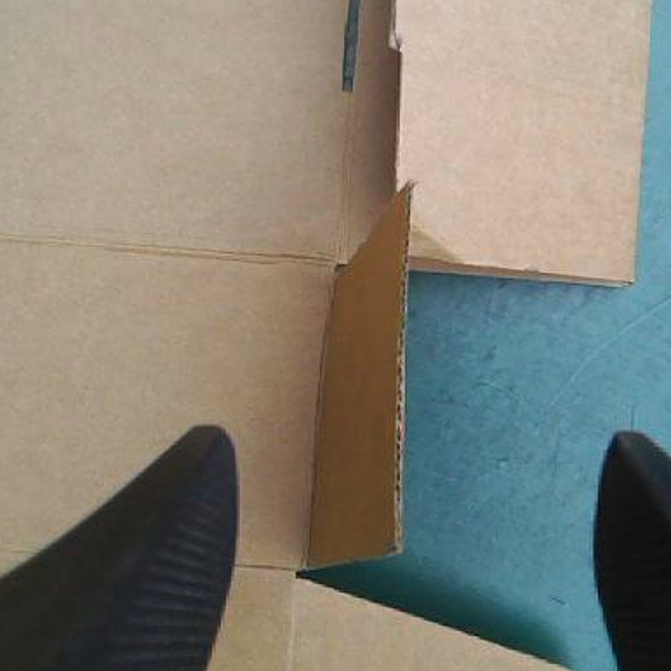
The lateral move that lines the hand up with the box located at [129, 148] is 10 cm left.
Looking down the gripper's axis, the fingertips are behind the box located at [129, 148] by 18 cm.
